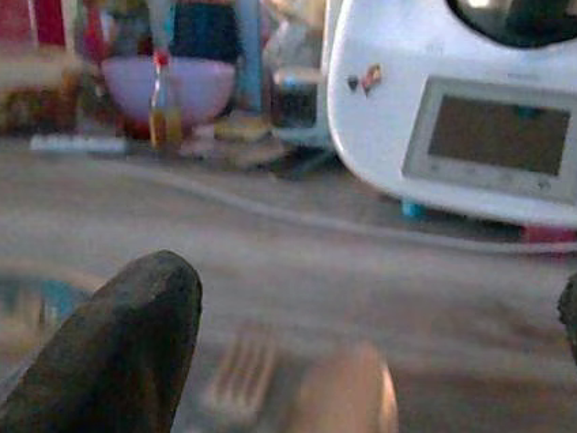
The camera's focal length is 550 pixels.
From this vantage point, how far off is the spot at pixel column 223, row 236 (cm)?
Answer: 37.5 cm
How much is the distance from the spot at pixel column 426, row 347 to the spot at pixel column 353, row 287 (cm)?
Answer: 6.7 cm
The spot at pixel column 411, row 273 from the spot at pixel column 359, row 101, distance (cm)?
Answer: 15.7 cm
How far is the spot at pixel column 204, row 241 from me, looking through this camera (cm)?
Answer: 36.7 cm
